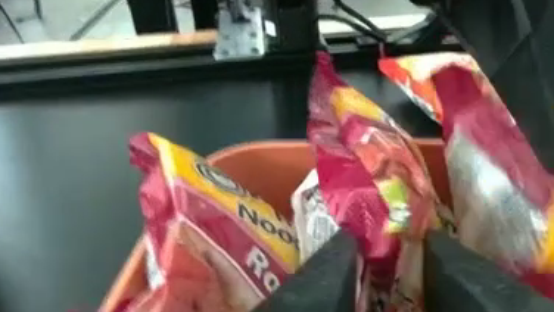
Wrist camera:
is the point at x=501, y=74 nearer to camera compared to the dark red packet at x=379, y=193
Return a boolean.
False
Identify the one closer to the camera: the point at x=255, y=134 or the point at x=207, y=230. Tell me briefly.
That's the point at x=207, y=230.
